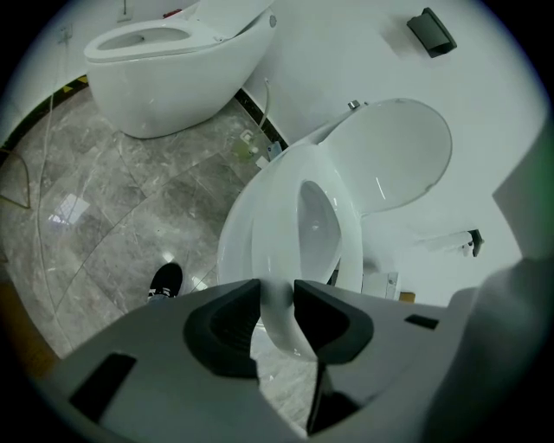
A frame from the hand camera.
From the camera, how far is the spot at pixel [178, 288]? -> Around 0.400 metres.
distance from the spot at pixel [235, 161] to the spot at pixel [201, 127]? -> Around 0.268 metres.
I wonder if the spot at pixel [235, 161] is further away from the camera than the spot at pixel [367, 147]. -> Yep.
